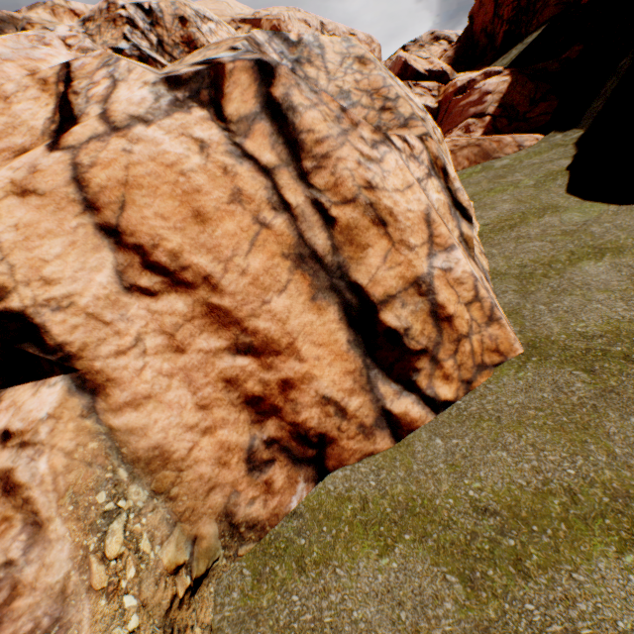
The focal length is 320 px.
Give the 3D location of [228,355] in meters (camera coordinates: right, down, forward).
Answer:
(-1.46, 0.63, 5.21)

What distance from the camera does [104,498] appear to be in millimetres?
3994

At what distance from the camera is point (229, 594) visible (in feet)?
15.5

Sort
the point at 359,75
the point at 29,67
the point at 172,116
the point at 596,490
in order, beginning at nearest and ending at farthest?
1. the point at 596,490
2. the point at 172,116
3. the point at 29,67
4. the point at 359,75

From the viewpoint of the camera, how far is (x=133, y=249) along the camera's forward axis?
191 inches

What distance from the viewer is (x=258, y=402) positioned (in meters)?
5.32

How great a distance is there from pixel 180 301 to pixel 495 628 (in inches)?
236

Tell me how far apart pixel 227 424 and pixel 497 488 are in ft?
14.3

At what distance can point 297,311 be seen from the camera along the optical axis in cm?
554

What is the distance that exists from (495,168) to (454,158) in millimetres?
2381

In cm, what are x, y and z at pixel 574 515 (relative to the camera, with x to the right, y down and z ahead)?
(355, 275, 438)

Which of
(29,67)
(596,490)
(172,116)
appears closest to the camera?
(596,490)

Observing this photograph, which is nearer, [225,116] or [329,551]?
[329,551]

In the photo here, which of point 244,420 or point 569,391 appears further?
point 569,391

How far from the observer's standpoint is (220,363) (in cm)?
518

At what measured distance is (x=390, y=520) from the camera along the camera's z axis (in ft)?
16.4

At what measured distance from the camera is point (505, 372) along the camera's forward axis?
6.46m

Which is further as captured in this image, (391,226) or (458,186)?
(458,186)

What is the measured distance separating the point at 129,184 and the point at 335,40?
23.9 ft

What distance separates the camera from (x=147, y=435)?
464 cm

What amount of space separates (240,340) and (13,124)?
531 centimetres

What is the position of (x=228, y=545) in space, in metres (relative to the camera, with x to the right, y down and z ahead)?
(-1.40, 3.62, 5.02)

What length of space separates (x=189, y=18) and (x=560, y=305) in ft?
177
